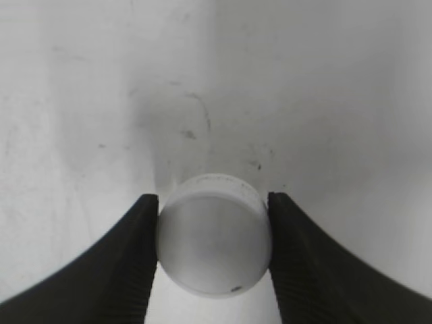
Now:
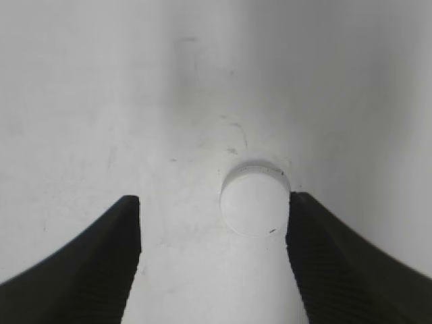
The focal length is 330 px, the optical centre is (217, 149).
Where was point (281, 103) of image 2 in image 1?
[261, 66]
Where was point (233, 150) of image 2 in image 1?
[190, 133]
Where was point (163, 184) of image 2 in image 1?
[88, 180]
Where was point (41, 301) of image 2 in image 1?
on the gripper
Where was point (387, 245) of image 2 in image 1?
[393, 264]
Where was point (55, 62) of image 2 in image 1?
out of view
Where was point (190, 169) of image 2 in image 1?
[128, 159]
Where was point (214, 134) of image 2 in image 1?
[163, 109]
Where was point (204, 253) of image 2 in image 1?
hidden
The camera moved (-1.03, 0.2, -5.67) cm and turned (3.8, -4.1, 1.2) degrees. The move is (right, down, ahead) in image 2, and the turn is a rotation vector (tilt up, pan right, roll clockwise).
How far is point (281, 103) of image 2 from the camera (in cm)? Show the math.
In image 1: (261, 66)
Lens distortion: small
Without the rotation = (261, 66) rotated by (-3.8, 4.1, -1.2) degrees = (283, 87)
Parallax in y = 87 - 103 = -16 px
Pixels from centre = 87 - 149 = -62 px
Depth = (focal length * move down - pixels from centre * move ahead) / parallax = (330 * 0.2 - (-62) * (-5.67)) / (-16) = (66 - 351.54) / (-16) = -285.54 / (-16) = 17.8 cm
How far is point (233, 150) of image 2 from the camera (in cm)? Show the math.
In image 1: (190, 133)
Lens distortion: small
Without the rotation = (190, 133) rotated by (-3.8, 4.1, -1.2) degrees = (214, 155)
Parallax in x = 214 - 233 = -19 px
Pixels from centre = 214 - 217 = -3 px
Depth = (focal length * move right - pixels from centre * move ahead) / parallax = (330 * (-1.03) - (-3) * (-5.67)) / (-19) = (-339.9 - 17.01) / (-19) = -356.91 / (-19) = 18.8 cm
